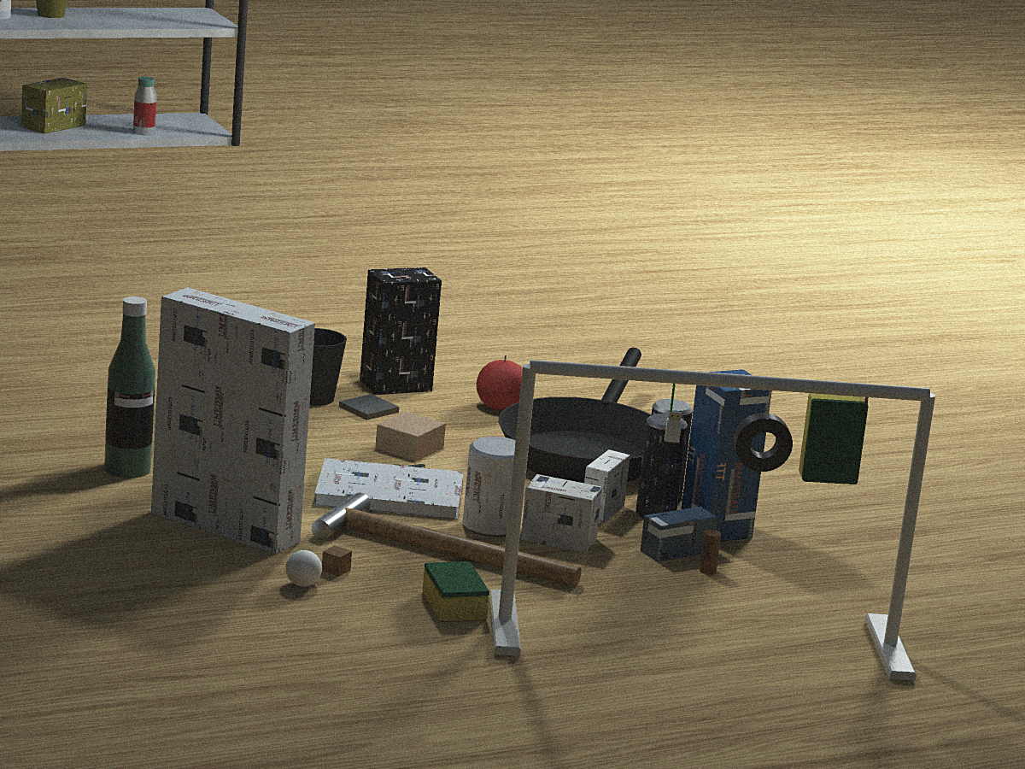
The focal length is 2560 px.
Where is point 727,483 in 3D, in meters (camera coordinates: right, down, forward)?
(0.272, 0.125, 3.247)

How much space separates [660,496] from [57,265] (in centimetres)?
127.7

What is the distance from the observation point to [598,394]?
12.360 feet

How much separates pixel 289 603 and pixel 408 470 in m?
0.43

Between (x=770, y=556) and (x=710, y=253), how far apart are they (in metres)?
1.36

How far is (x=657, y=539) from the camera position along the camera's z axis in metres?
3.19

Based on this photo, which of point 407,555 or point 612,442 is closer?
point 407,555

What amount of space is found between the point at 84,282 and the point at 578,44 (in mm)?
2337

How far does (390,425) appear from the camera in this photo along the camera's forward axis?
3.46m

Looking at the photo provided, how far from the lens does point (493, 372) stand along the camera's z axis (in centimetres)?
363.2

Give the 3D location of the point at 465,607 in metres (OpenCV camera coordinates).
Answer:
(-0.054, 0.259, 2.968)

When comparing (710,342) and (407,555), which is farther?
(710,342)

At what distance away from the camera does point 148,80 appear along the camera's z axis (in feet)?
15.93

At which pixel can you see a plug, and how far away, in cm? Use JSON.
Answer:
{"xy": [673, 427], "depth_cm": 289.1}

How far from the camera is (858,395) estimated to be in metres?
2.89

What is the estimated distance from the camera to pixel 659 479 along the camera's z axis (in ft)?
10.80

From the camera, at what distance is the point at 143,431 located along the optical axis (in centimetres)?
328.2

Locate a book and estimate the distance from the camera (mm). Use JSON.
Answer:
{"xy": [391, 488], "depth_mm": 3299}

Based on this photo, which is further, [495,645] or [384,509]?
[384,509]
